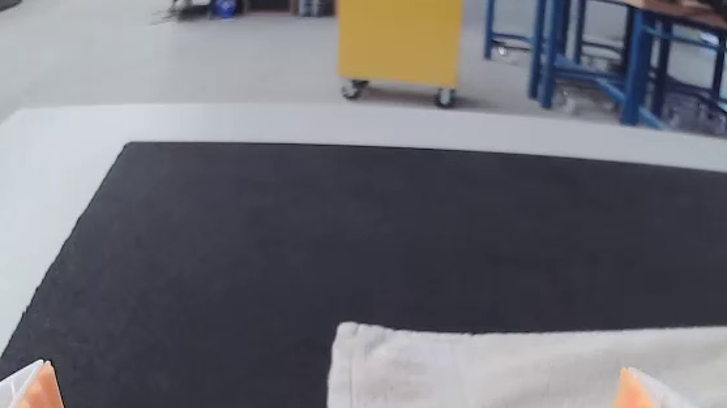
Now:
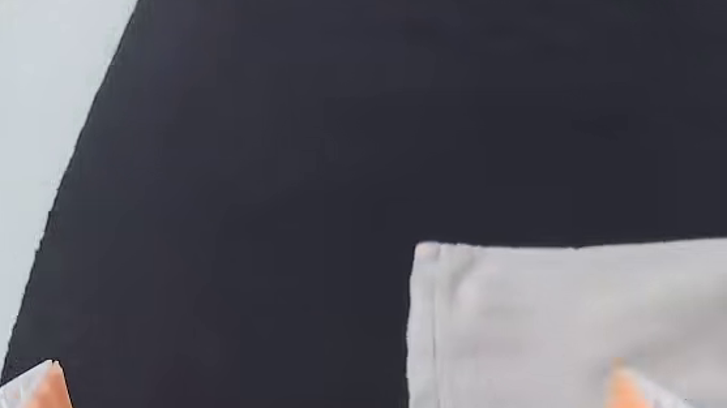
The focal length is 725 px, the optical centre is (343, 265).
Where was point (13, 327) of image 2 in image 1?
out of view
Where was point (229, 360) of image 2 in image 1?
[179, 387]
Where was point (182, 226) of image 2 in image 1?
[147, 303]
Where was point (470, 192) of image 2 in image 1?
[386, 296]
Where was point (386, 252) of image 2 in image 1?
[314, 329]
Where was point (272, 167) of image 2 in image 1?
[224, 273]
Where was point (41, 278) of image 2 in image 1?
[25, 325]
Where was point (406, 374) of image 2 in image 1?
[326, 404]
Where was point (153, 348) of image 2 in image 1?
[116, 376]
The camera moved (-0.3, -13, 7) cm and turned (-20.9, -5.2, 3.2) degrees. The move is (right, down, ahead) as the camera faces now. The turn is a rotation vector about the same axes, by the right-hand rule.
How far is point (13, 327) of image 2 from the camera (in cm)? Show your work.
Same point in image 1: out of view, so can't triangulate
Depth by eye: about 38.9 cm
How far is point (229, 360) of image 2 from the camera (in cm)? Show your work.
Same point in image 1: (179, 387)
Lens distortion: small
Without the rotation = (179, 387) rotated by (20.9, 5.2, -3.2) degrees = (247, 127)
Disparity in y = 127 - 360 = -233 px
Pixels from centre = 127 - 265 = -138 px
Depth = (focal length * move down - pixels from centre * move ahead) / disparity = (725 * (-13) - (-138) * 7) / (-233) = (-9425 - (-966)) / (-233) = -8459 / (-233) = 36.3 cm
